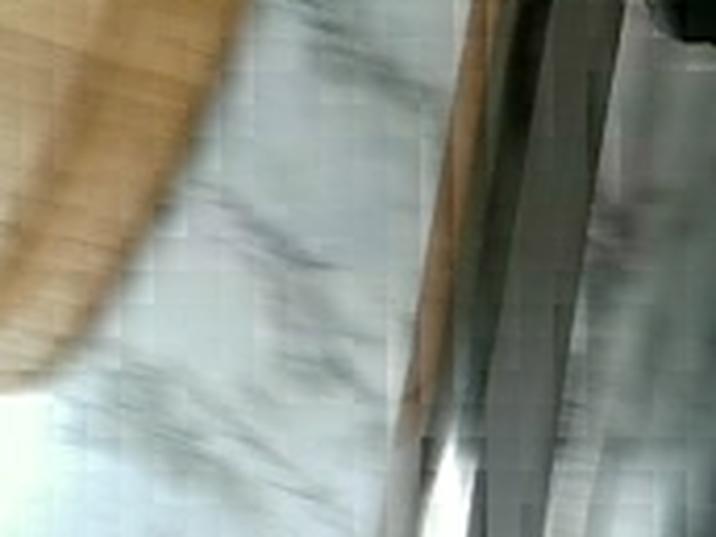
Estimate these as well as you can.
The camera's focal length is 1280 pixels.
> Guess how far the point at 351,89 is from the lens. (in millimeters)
346 millimeters
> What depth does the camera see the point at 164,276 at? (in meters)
0.335 meters
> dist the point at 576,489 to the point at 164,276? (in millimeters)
116 millimeters
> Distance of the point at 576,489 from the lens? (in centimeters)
30.8 centimeters
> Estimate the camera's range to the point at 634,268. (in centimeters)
31.1 centimeters
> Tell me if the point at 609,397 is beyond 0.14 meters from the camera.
yes
